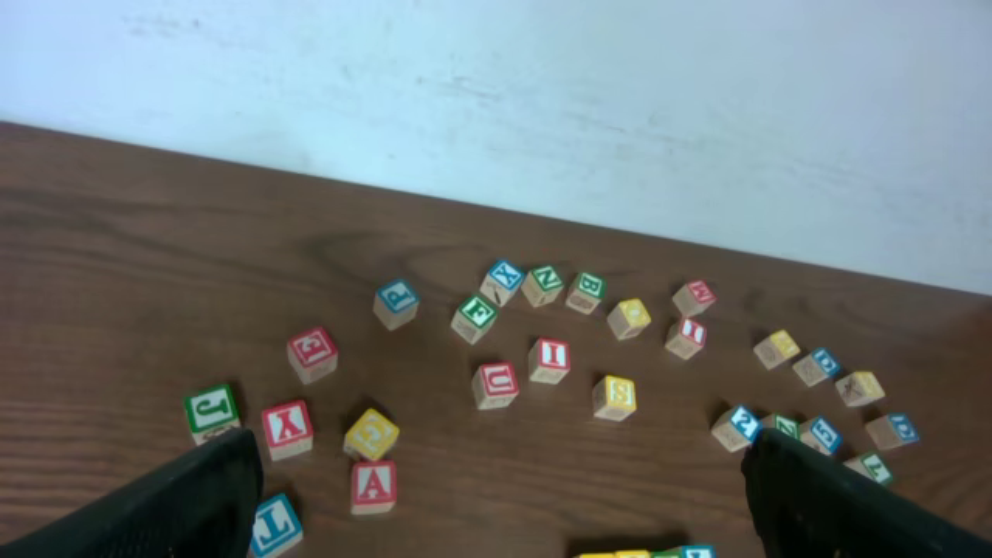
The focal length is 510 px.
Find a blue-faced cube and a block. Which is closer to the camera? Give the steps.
Blue-faced cube: at (397, 301), depth ≈ 45.4 cm
Block: at (284, 419), depth ≈ 36.8 cm
Depths: 36.8 < 45.4
Closer: block
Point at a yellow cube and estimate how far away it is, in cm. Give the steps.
Pixel: (369, 439)
Edge pixels: (353, 457), (386, 420)
Size in the image = √((386 - 353)² + (457 - 420)²) = 50 px
Physical size ≈ 3.6 cm
Depth = focal length · physical size / size in the image = 510 · 3.6 / 50 = 36.7 cm
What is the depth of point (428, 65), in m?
0.460
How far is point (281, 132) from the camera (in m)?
0.508
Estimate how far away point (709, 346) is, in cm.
57.9
